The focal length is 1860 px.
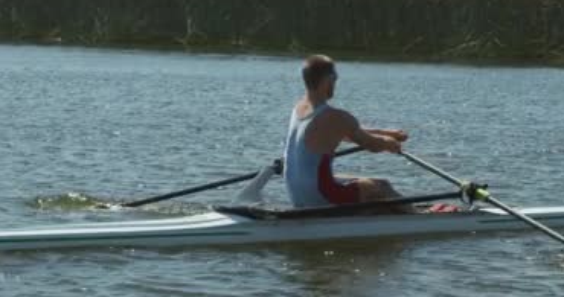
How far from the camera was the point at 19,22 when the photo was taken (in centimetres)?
4493

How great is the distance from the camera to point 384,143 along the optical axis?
14.6 meters

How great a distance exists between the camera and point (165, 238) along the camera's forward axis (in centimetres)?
1417

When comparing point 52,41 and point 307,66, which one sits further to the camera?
point 52,41

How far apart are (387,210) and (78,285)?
3.11m

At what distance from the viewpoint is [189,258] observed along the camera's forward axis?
13.9 meters

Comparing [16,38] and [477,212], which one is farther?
[16,38]

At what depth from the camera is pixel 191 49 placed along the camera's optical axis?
42.2 meters

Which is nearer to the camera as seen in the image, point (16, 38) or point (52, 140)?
point (52, 140)

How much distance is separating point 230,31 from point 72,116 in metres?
16.7

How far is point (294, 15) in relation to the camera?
4189 centimetres

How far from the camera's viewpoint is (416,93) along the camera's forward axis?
3220 cm

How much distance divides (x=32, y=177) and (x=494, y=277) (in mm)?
6620

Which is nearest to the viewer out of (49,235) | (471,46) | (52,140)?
(49,235)

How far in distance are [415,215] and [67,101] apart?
14712mm

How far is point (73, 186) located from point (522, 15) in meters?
22.8

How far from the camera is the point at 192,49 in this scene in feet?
138

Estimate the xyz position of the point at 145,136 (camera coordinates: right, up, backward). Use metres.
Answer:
(-1.74, 0.16, -23.74)

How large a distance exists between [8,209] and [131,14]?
27.7m

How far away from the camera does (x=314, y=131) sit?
1426cm

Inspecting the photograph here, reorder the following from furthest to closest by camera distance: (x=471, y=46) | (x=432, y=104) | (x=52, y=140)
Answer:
1. (x=471, y=46)
2. (x=432, y=104)
3. (x=52, y=140)

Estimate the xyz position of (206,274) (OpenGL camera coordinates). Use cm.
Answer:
(-54, -91, -1335)

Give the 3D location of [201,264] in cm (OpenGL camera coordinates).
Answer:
(-59, -86, -1374)
